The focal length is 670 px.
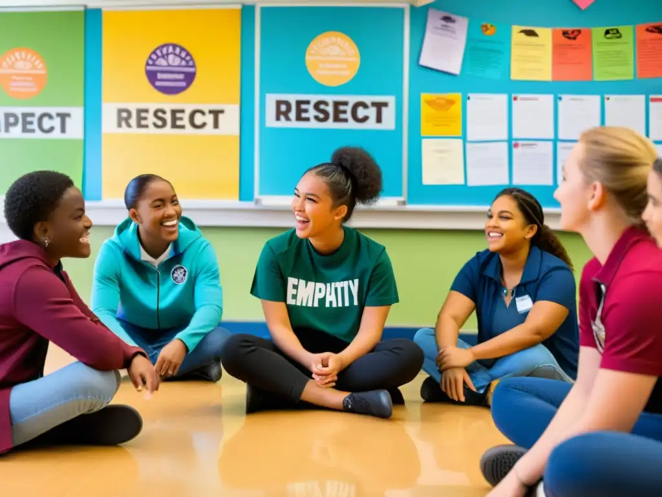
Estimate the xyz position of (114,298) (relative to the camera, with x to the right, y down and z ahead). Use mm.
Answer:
(-776, 177, 2383)

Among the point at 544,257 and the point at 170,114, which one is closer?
the point at 544,257

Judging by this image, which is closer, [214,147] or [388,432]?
[388,432]

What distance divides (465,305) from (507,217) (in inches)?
13.0

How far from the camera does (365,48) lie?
118 inches

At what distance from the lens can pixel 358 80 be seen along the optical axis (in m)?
3.01

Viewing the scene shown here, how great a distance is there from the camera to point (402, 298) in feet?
9.94

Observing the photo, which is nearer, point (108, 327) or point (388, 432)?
point (388, 432)

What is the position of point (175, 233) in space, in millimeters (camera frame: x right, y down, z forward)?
(-554, -52, 2375)

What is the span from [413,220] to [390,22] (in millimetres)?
894

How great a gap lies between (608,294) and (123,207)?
2.49m

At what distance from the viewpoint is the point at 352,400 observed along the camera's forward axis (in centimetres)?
194

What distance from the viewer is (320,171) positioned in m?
2.12

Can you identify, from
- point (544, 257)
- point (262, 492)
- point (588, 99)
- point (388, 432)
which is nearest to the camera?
point (262, 492)

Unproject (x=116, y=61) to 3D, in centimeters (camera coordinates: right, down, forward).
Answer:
(-99, -86, 309)

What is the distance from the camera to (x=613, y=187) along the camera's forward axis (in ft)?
3.45

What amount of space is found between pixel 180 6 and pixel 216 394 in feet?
5.96

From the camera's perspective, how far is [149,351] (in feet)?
8.00

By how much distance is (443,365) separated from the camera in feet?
6.97

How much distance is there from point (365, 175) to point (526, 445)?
111cm

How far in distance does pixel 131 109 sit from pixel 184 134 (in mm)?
273

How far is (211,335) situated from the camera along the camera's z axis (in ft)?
7.91

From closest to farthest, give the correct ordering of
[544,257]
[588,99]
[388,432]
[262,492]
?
[262,492], [388,432], [544,257], [588,99]
